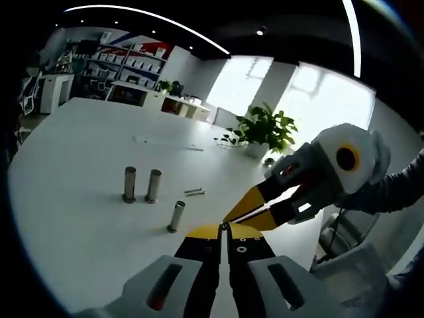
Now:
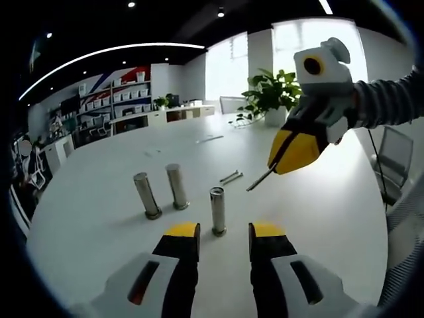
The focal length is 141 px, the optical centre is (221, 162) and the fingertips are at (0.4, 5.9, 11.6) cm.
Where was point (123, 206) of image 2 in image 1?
[102, 179]
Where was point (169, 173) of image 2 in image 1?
[151, 175]
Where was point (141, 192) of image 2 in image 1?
[127, 180]
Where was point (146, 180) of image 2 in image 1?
[134, 174]
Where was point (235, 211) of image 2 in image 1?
[188, 219]
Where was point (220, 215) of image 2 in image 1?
[177, 219]
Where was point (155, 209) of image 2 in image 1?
[131, 195]
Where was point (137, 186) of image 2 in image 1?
[126, 175]
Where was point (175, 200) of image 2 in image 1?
[148, 194]
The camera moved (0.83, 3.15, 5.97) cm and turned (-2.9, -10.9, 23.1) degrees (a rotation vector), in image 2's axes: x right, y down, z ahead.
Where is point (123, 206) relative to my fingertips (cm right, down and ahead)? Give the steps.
Match in image 1: (102, 179)
Lens distortion: too large to triangulate
Depth ≈ 18.7 cm
Right of the camera ≈ -16.5 cm
Down from the camera ≈ 7.5 cm
From the fingertips = (right, down, depth) - fingertips = (-16.5, 7.5, 18.7) - (0.4, 5.9, 11.6) = (-16.9, 1.6, 7.1) cm
Between the fingers? no
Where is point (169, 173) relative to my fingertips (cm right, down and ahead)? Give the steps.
Match in image 1: (151, 175)
Lens distortion: too large to triangulate
Depth ≈ 17.0 cm
Right of the camera ≈ -6.6 cm
Down from the camera ≈ 1.5 cm
From the fingertips = (right, down, depth) - fingertips = (-6.6, 1.5, 17.0) - (0.4, 5.9, 11.6) = (-7.0, -4.4, 5.4) cm
Between the fingers? no
